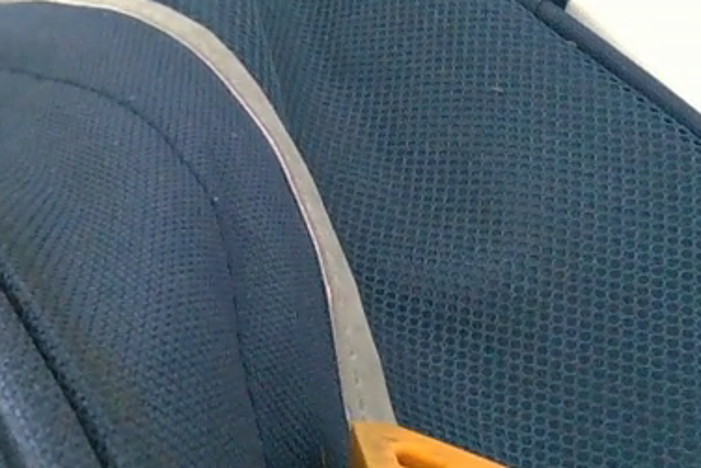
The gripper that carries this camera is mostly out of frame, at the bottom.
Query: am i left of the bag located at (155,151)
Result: No
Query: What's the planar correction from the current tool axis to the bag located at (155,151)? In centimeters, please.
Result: 1.5 cm to the left, 3.5 cm up
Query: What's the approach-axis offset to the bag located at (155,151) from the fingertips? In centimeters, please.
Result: 1.8 cm
